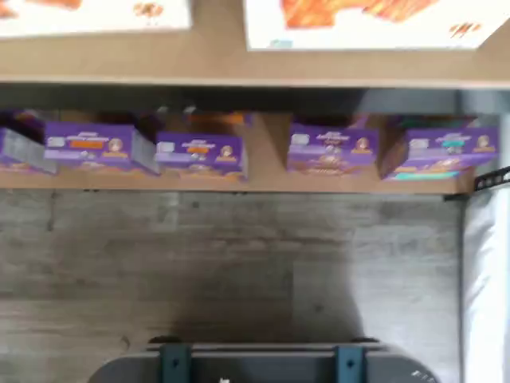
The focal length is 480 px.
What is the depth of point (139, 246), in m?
1.031
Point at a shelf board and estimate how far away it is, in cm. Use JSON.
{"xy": [223, 59], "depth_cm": 30.2}
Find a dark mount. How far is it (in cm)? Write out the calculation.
Location: (255, 364)
Opposite edges: (108, 361), (418, 361)
Size in the image = 418 − 108 = 310 px
Physical size ≈ 43.4 cm
Distance from the camera = focal length × physical size / size in the image = 480 × 43.4 / 310 = 67.2 cm
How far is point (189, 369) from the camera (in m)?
0.653
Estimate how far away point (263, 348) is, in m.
0.724
